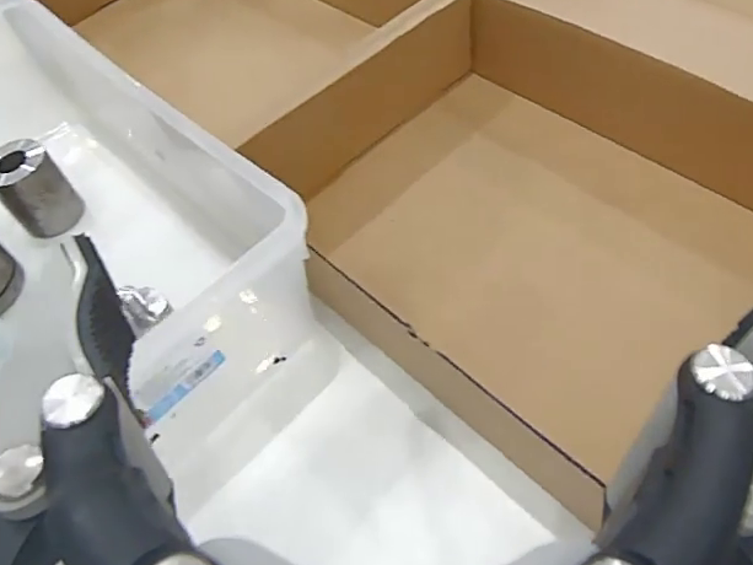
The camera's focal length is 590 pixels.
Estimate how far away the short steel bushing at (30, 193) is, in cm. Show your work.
True span ≈ 3.6 cm
Endpoints: (8, 210), (61, 171)
Span in pixels = √((61 - 8)² + (210 - 171)²) = 66 px
Distance from the camera = focal length × true span / span in pixels = 590 × 3.6 / 66 = 32.2 cm
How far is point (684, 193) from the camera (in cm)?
34.6
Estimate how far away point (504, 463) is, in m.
0.26
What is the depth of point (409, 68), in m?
0.38
